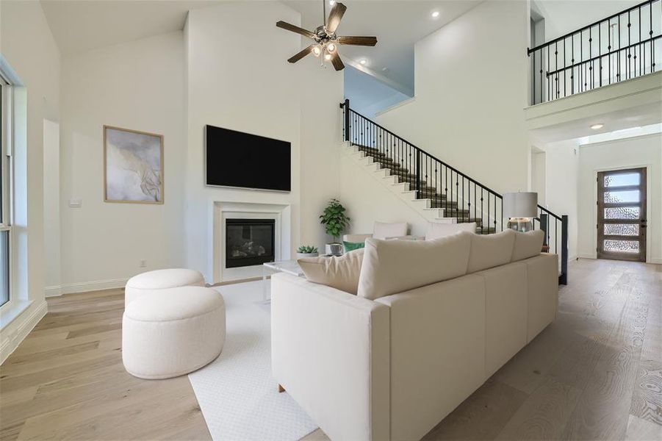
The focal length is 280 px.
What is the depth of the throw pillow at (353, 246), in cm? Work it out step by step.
Edges: (343, 247), (364, 243)
Real span ≈ 29.4 cm
Apparent span = √((364 - 343)² + (247 - 243)²) = 21 px
Distance = focal length × real span / apparent span = 280 × 29.4 / 21 = 392.0 cm
